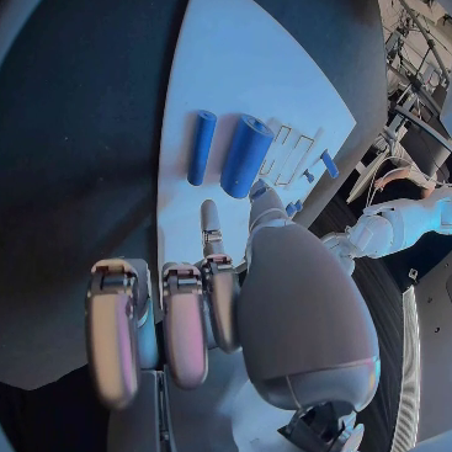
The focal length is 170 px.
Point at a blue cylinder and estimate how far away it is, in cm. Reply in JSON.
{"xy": [251, 141], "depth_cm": 12.0}
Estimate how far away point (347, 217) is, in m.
2.047
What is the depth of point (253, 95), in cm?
11.8
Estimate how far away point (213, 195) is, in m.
0.179
